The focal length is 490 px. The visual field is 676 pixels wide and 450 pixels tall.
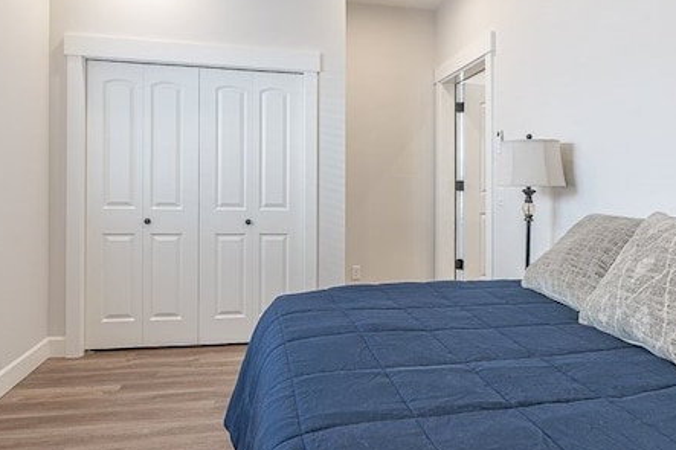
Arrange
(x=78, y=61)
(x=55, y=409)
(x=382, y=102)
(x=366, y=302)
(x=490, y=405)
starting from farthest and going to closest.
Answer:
(x=382, y=102), (x=78, y=61), (x=55, y=409), (x=366, y=302), (x=490, y=405)

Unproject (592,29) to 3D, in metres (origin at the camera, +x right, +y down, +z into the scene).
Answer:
(1.27, -0.97, 2.36)

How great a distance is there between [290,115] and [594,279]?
2407 millimetres

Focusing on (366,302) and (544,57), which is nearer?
(366,302)

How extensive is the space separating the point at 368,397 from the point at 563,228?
2.01 m

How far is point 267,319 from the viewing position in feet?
5.77

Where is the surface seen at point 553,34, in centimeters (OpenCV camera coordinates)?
(121, -107, 266)

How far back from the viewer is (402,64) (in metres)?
4.28

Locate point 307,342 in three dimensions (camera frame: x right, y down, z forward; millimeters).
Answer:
(-83, 328, 1386)

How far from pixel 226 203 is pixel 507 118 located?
200 centimetres

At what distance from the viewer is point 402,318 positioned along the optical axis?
5.39 feet

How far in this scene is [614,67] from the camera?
7.29 ft

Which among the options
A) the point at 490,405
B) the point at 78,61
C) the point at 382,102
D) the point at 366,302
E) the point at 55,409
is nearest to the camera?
the point at 490,405

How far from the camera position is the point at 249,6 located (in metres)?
3.40

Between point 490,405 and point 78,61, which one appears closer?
point 490,405

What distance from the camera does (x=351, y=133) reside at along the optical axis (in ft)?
13.8

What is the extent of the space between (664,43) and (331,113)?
212cm

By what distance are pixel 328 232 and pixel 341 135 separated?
2.36 ft

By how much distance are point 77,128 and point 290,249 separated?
1.61 m

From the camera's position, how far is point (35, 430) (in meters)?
2.28

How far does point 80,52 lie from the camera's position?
126 inches

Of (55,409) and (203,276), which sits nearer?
(55,409)

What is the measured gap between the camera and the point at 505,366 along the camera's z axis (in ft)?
3.99
